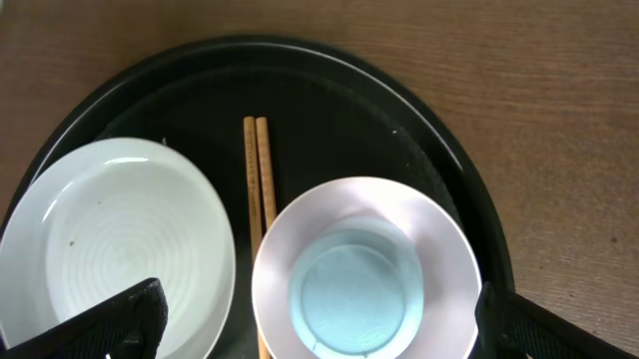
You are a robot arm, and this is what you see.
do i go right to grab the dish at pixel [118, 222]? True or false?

False

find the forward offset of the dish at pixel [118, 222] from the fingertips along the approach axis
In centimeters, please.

14.3 centimeters

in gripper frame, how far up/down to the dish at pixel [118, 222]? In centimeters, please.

Down: 6.6 centimeters

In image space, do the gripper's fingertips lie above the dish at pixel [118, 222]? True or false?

False

